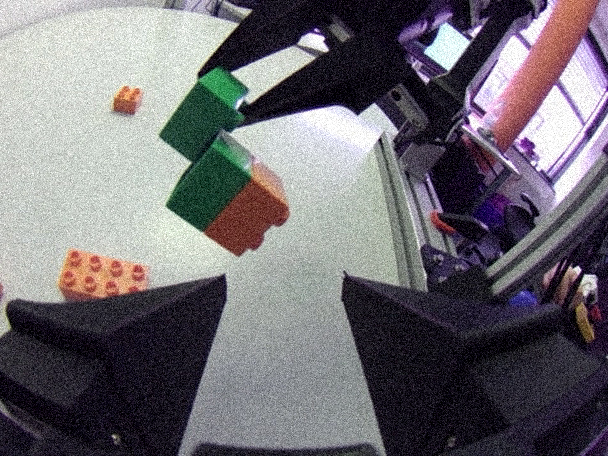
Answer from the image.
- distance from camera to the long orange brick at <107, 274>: 0.158 m
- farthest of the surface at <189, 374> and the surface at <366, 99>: the surface at <366, 99>
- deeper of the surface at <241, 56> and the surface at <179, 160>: the surface at <179, 160>
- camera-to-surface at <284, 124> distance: 0.419 m
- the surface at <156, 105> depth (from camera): 0.316 m
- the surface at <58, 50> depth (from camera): 0.296 m
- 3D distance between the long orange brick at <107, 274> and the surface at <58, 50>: 0.484 m
